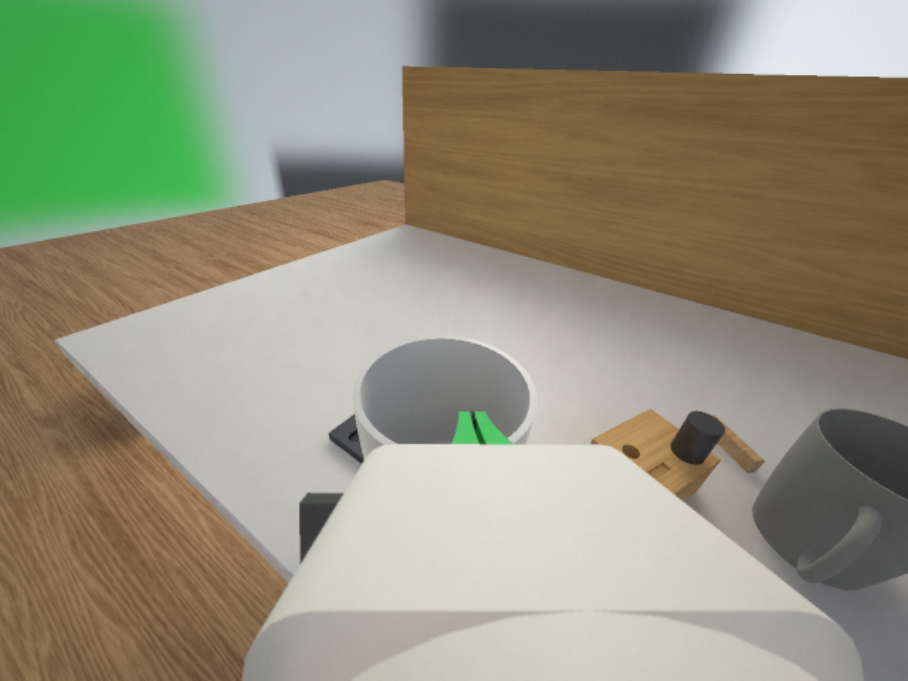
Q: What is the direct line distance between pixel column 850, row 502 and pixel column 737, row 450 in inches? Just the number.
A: 5.2
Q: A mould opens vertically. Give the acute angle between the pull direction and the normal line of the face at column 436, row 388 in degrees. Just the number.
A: 86
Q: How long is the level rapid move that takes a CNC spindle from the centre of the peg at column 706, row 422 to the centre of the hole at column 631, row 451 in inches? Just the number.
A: 2.1
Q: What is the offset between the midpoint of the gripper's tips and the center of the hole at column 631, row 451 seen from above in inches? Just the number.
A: 7.2
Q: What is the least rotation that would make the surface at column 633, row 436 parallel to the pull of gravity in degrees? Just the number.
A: 90
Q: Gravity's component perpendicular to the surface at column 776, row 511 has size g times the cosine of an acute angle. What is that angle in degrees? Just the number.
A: 84
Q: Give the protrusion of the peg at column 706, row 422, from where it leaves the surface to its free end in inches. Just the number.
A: 1.5
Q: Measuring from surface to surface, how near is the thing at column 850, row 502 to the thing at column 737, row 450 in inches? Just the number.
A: 0.8
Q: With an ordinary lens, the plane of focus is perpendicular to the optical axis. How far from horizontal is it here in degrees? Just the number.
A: 56
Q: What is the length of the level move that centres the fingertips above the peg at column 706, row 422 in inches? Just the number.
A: 9.1
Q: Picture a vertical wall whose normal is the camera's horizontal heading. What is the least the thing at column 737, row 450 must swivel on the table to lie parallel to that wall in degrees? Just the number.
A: 79
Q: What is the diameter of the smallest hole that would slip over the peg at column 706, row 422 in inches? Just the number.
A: 1.1
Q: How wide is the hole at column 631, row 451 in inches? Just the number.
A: 0.6
